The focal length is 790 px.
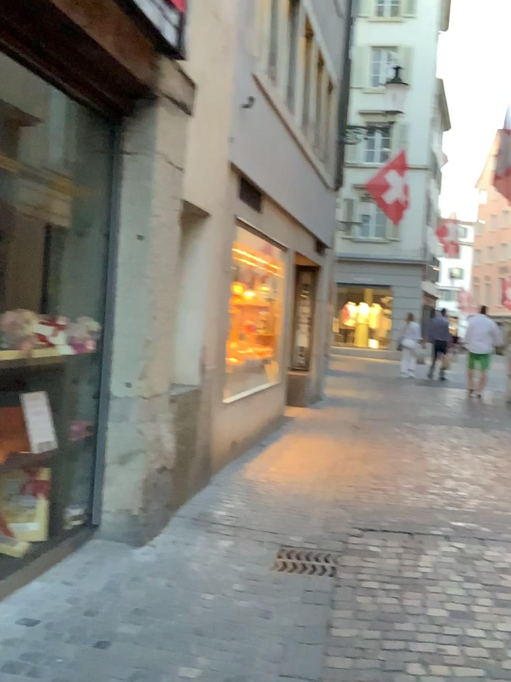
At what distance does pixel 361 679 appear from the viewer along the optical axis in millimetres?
3113

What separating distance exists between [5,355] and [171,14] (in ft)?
6.27

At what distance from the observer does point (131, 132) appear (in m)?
4.55

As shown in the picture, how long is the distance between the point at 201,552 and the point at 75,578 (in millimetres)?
830

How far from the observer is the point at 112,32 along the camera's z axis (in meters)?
3.60

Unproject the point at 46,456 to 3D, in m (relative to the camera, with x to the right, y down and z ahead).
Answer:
(-1.09, 0.60, 4.22)

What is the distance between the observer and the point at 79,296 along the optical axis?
463 centimetres

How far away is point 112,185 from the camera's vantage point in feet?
15.1

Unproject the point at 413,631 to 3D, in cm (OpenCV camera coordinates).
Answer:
(71, 130, 361)

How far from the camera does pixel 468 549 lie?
195 inches

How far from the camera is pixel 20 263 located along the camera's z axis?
4584mm

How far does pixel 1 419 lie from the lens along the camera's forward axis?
411 centimetres

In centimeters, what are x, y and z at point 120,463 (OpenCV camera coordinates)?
(-78, 71, 466)

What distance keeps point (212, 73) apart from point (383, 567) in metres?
3.13

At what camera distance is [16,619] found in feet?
11.2
